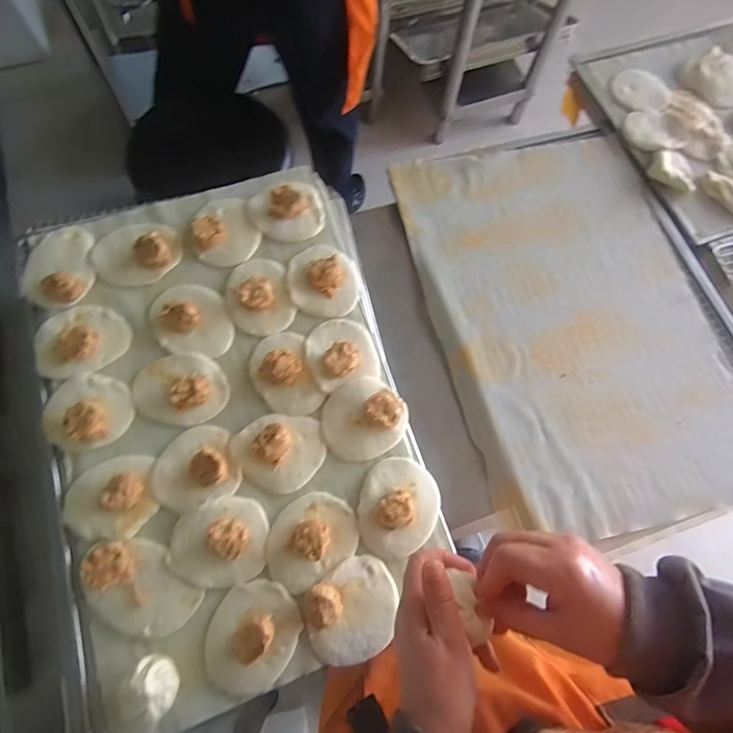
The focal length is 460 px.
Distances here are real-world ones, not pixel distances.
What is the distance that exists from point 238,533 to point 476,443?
32.2 cm

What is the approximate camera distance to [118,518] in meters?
0.490

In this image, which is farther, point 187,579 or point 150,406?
point 150,406

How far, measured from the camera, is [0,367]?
0.630 metres

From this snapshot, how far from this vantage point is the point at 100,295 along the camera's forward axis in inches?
22.74

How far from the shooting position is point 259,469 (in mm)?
522

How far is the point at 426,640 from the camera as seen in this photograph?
317mm

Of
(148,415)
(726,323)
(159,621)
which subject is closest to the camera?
(159,621)

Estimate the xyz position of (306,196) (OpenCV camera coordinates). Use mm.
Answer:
(-81, -228, 621)

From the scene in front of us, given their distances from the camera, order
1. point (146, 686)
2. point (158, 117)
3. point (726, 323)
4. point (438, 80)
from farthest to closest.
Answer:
1. point (438, 80)
2. point (158, 117)
3. point (726, 323)
4. point (146, 686)

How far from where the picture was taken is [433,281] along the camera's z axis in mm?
670

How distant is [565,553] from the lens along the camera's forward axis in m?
0.313

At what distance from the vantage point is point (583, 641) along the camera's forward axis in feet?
1.021

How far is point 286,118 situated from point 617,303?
1.218 metres

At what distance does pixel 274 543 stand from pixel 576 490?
37.1cm

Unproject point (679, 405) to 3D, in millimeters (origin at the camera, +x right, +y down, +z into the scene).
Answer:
(427, 53, 631)

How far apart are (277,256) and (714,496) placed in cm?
63.6

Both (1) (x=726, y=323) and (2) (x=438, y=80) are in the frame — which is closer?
(1) (x=726, y=323)

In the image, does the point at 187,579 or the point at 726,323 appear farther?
the point at 726,323

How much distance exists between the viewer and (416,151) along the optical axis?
5.918 feet

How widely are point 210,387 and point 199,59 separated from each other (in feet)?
2.371

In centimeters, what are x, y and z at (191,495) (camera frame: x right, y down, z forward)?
(-19.4, 14.3, 51.3)

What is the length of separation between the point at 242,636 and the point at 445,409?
367mm
